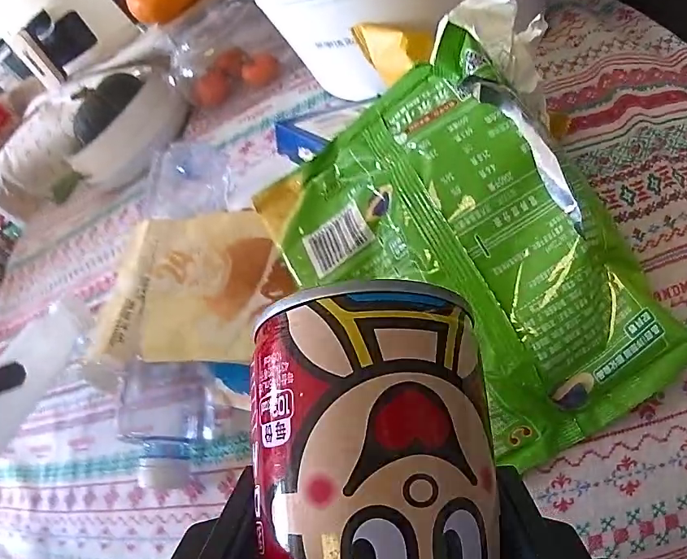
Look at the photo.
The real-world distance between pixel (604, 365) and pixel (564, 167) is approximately 8.2 centimetres.
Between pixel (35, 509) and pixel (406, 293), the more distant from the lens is pixel (35, 509).
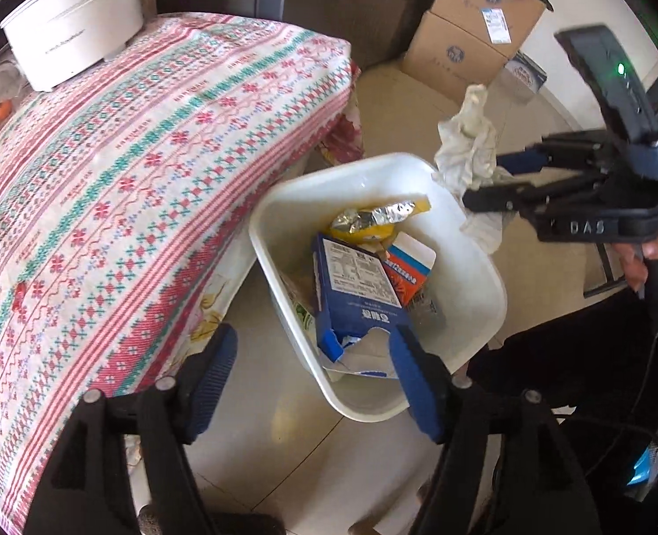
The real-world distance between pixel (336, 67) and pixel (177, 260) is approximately 24.1 centimetres.
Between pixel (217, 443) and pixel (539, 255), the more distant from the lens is pixel (539, 255).
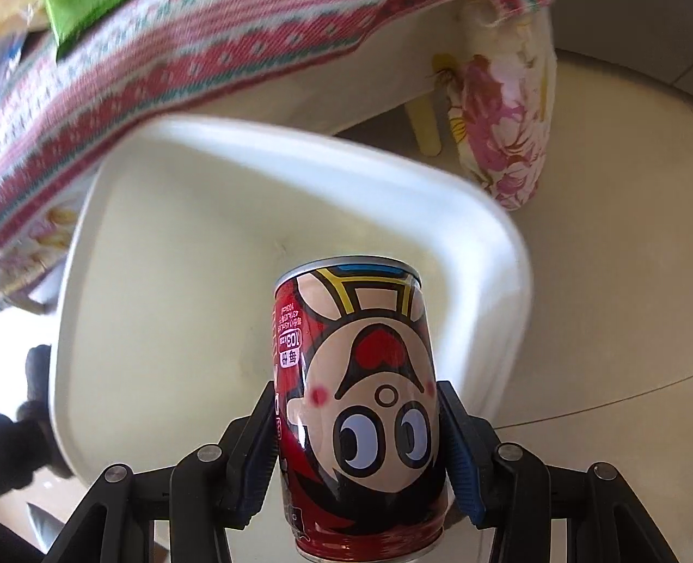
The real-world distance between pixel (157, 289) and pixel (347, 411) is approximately 18.3 centimetres.
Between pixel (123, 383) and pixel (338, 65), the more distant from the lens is pixel (123, 383).
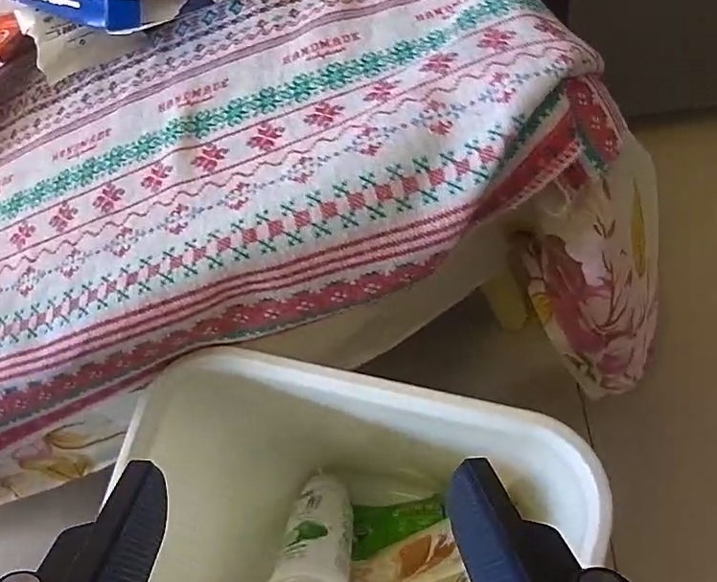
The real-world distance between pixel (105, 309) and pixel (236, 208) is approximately 7.1 centimetres.
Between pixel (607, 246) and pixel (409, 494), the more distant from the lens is pixel (409, 494).
